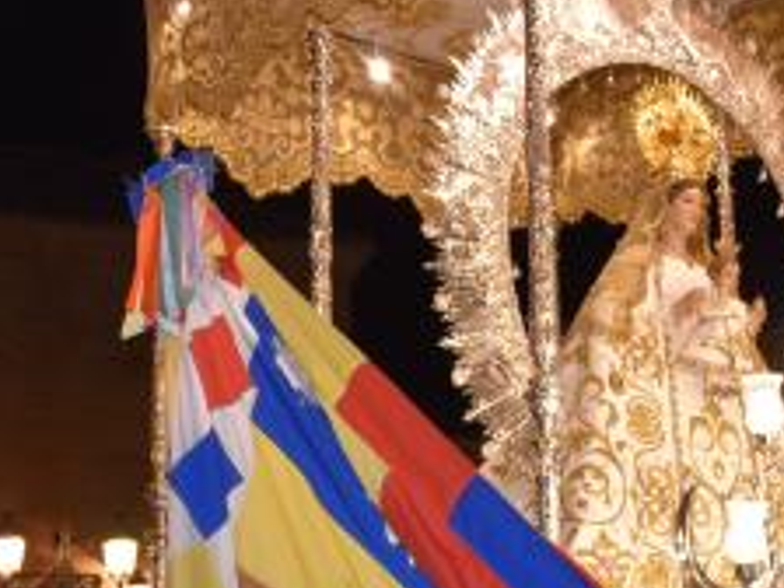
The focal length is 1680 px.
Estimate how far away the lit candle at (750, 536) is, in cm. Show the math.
Edges: (746, 496), (746, 567)
Actual size: about 23.1 cm
Size in the image = 567 - 496 = 71 px
Distance from the camera = focal length * actual size / size in the image = 1680 * 23.1 / 71 = 546.6 cm
